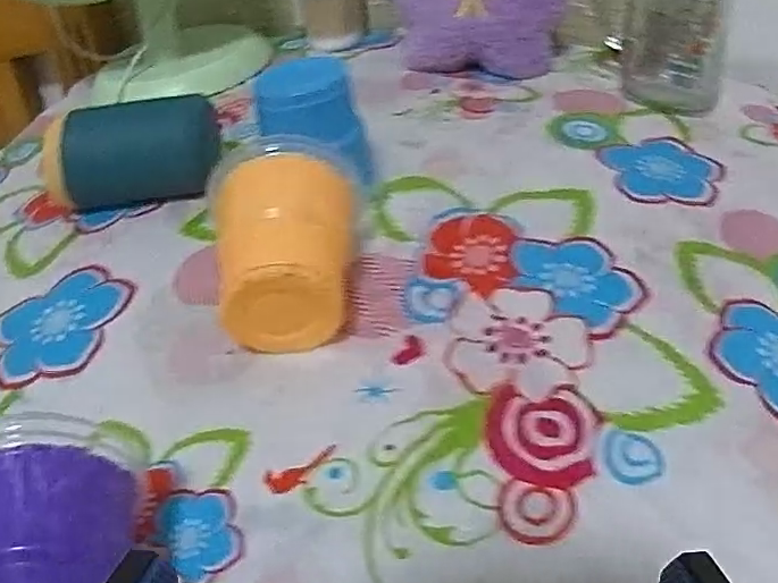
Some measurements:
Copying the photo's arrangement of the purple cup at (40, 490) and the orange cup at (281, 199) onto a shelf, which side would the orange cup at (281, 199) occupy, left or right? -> Right
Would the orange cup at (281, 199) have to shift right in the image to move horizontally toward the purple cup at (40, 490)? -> No
